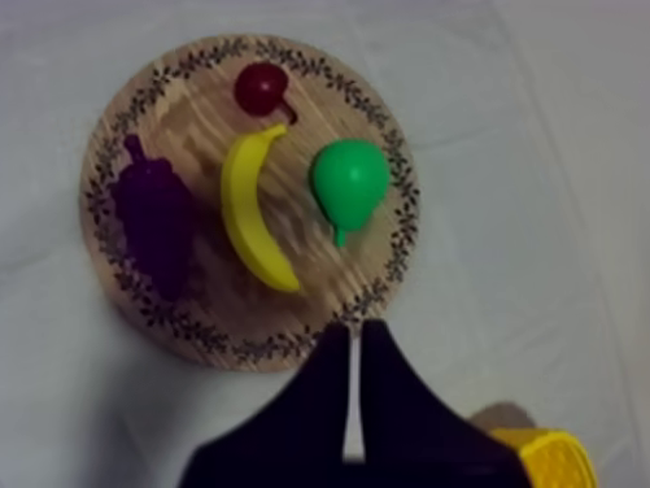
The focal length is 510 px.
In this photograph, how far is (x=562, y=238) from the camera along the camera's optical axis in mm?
534

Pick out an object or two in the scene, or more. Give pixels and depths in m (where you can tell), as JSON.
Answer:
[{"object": "basket", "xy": [544, 458]}, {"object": "banana", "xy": [252, 208], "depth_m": 0.400}]

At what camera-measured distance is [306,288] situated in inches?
17.11

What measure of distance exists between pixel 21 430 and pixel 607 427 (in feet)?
2.105

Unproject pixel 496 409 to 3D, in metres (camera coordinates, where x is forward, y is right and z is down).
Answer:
(0.483, 0.175, 0.173)

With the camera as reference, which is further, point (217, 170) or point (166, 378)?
point (217, 170)

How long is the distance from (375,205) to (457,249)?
0.373 ft

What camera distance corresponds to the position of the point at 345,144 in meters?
0.412

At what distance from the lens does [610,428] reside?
533mm

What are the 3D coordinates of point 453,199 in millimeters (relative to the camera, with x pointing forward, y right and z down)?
(494, 128, -45)

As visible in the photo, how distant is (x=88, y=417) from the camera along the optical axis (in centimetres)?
36.7

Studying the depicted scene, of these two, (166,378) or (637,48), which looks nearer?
(166,378)

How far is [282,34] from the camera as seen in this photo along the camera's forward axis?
0.460 m

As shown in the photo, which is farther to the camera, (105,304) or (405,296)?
(405,296)

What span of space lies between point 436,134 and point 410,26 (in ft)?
0.414

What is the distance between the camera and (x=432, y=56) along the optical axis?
1.668ft

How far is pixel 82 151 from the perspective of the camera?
15.41 inches

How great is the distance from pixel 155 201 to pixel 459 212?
295 mm
